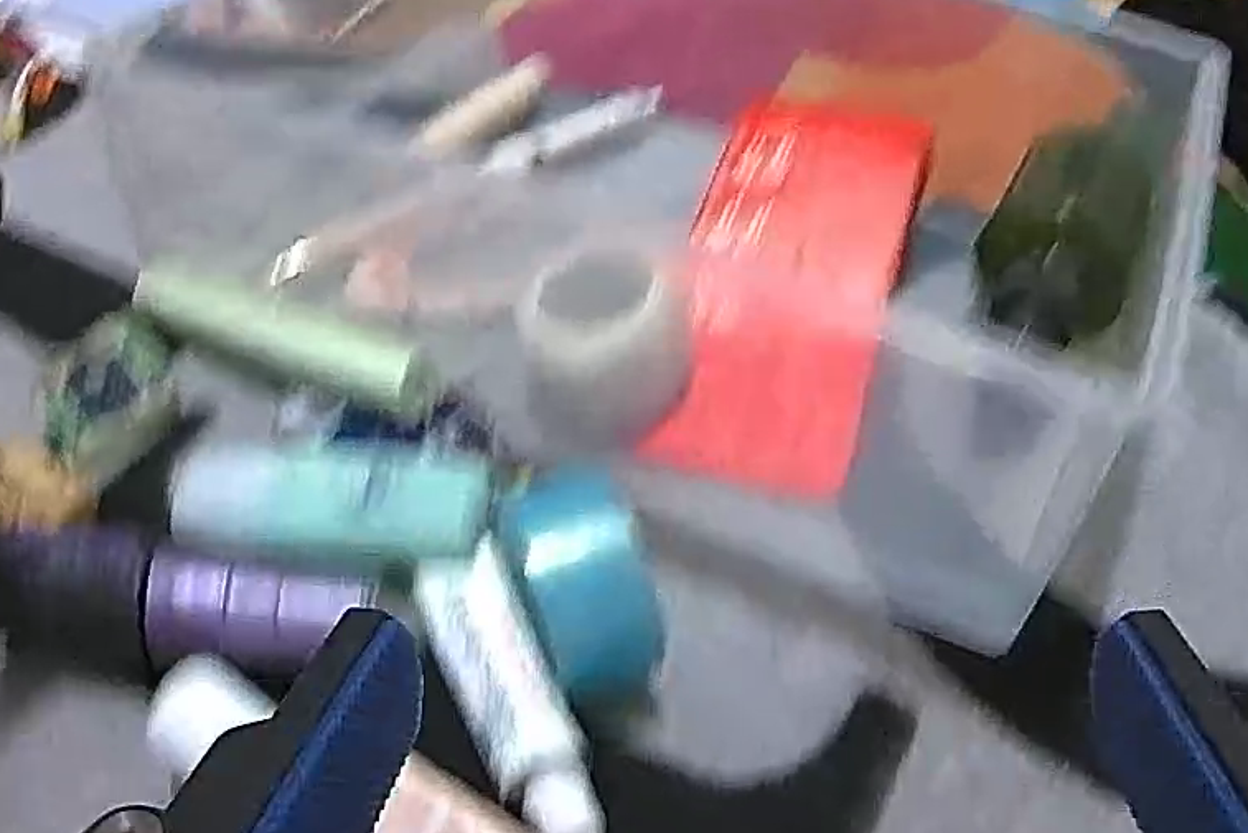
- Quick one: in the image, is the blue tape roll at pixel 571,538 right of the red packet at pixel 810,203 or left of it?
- Left.
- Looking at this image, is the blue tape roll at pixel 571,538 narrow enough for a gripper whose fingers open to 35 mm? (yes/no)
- Yes.
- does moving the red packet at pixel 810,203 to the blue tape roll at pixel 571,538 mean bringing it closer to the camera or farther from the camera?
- Closer.
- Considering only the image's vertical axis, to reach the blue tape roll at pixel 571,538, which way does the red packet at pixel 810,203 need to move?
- Down.
